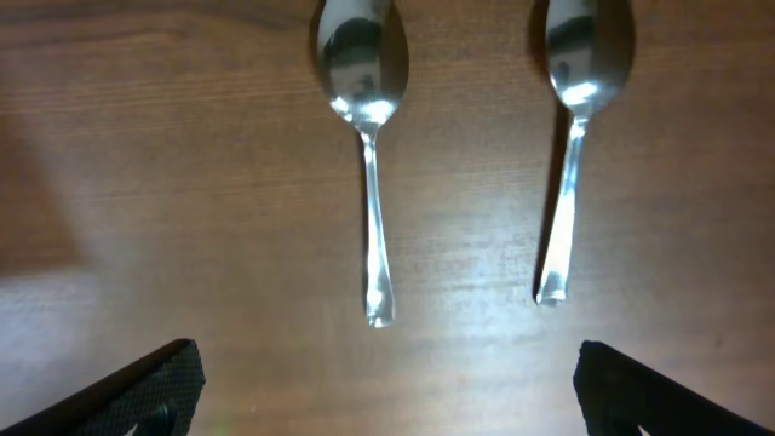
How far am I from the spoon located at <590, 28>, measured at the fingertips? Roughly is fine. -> About 18 centimetres.
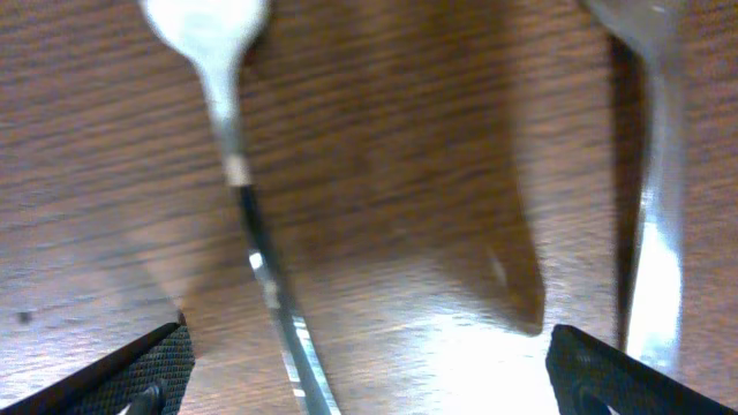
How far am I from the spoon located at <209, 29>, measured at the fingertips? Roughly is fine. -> About 8 centimetres.
